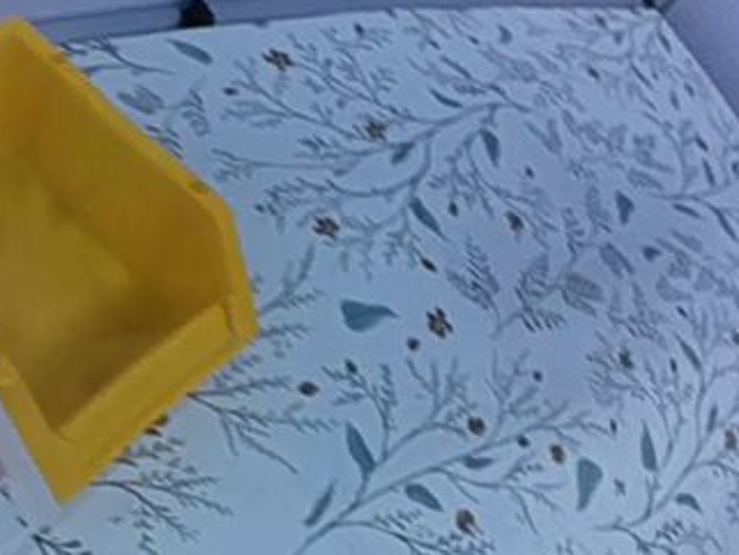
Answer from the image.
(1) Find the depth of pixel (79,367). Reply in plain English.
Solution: Pixel (79,367) sits about 33.7 centimetres away.
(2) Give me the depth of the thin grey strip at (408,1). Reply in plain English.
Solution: 57.3 centimetres.
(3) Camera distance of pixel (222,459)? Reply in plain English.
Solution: I'd estimate 34.8 centimetres.
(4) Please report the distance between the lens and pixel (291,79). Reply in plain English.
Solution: About 49.1 centimetres from the camera.
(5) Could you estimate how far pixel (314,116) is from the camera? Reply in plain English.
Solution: It's 48.3 centimetres away.
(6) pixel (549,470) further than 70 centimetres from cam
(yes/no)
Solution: No
